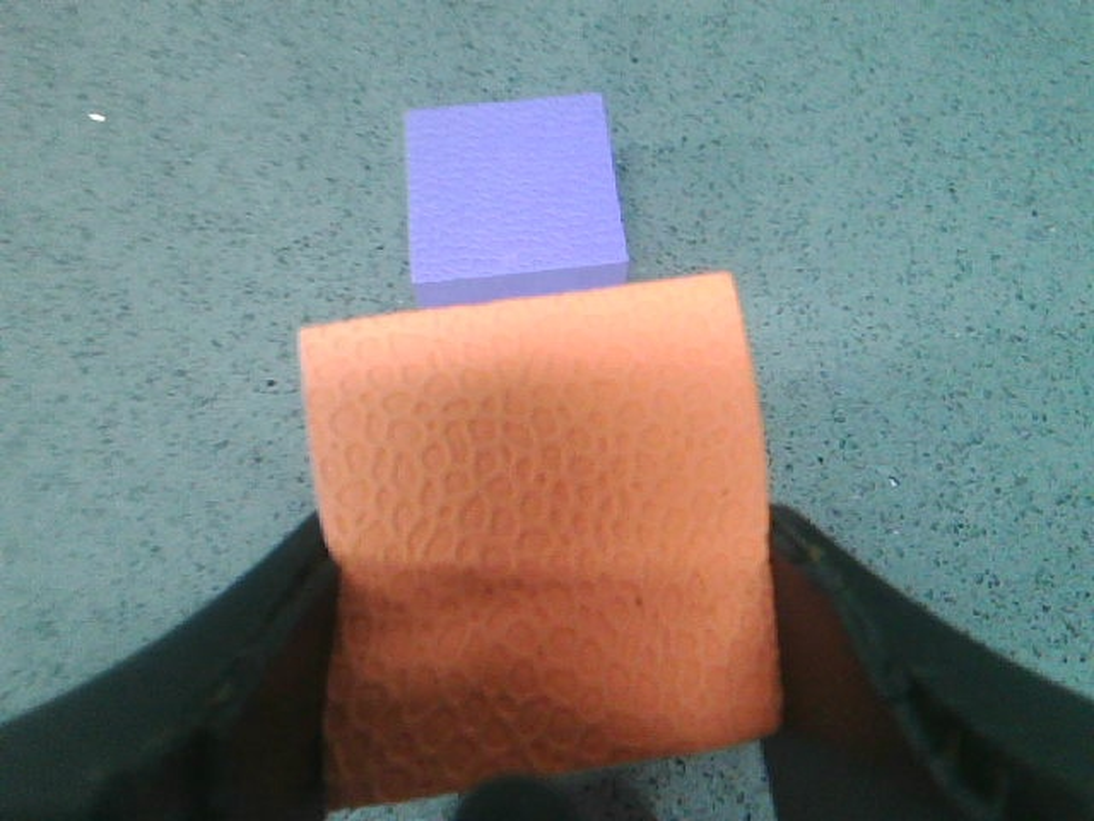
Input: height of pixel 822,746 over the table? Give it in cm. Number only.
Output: 15.5
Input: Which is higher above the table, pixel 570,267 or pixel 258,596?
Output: pixel 258,596
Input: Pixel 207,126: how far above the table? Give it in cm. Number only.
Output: 0.0
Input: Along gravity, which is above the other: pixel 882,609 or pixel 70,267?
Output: pixel 882,609
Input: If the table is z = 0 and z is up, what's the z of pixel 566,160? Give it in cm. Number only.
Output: 6.0
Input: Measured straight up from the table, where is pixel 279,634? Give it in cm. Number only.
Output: 17.0
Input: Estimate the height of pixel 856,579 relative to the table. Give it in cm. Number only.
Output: 16.4
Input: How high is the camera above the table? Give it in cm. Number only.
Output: 25.7
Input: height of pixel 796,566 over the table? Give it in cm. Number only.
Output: 15.9
